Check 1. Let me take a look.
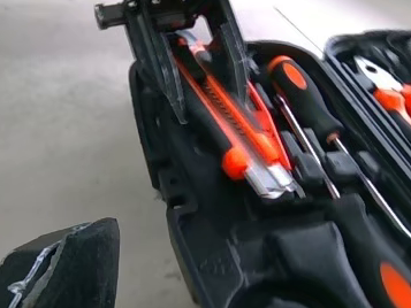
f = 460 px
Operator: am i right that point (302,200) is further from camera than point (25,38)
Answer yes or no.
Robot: no
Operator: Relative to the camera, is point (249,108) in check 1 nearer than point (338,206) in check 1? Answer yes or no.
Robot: no
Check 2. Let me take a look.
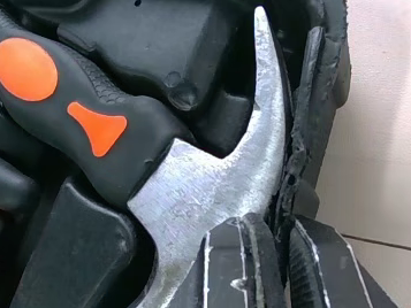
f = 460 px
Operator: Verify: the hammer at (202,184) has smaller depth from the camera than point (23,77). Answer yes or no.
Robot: yes
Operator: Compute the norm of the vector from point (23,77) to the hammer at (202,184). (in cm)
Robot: Straight line: 7.0 cm.
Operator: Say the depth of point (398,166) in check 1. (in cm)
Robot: Estimated at 25.5 cm.
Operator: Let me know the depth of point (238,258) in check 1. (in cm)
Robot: It's roughly 21.6 cm from the lens.
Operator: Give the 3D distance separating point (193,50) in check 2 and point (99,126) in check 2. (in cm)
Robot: Somewhere around 3.2 cm.
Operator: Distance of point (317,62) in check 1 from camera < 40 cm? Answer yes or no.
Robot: yes
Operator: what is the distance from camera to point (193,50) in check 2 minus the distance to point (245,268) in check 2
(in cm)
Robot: It's 5.0 cm deeper.
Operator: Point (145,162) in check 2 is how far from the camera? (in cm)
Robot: 11.5 cm or so.
